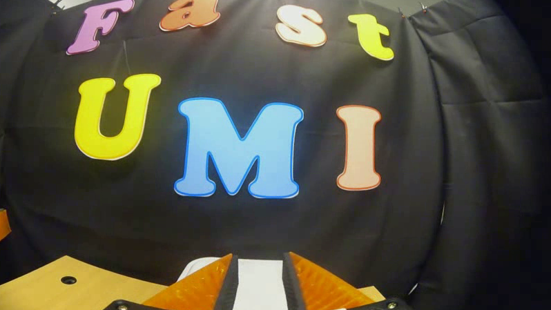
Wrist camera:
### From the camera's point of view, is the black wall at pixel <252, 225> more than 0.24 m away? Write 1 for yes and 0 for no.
1

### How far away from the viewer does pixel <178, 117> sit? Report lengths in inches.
Somewhere near 21.8 in.

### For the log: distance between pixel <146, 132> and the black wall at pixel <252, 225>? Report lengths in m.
Looks like 0.419 m.

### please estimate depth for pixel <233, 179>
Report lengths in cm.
The depth is 57.0 cm.

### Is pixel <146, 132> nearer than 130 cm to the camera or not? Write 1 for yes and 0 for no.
1

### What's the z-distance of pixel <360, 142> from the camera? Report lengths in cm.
About 65.4 cm.

